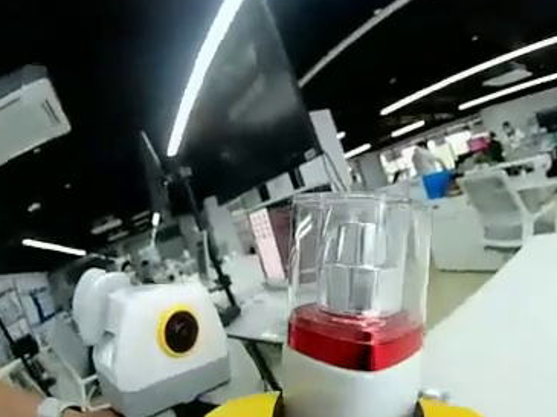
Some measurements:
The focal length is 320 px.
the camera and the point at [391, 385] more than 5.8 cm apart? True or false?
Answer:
True
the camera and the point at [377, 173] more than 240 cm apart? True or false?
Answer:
True
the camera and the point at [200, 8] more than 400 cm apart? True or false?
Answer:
False
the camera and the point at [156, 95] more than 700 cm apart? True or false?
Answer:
False
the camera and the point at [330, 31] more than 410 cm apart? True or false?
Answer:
False
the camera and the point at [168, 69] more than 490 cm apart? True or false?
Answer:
False
